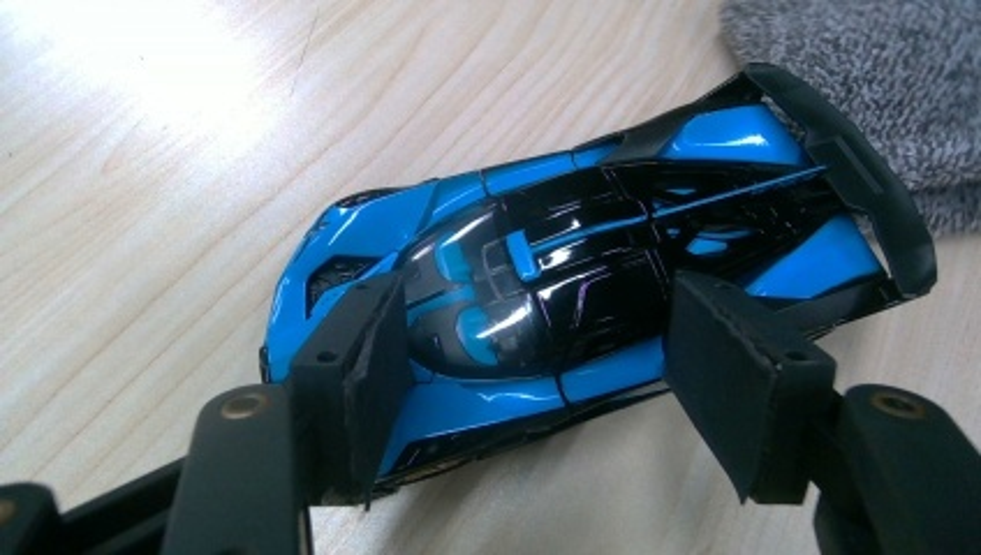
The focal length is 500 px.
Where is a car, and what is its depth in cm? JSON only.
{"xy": [743, 190], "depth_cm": 11.7}
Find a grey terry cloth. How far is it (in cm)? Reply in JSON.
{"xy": [887, 52], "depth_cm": 17.2}
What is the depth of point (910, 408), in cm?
6.3
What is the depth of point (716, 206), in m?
0.115
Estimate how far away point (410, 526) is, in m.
0.114
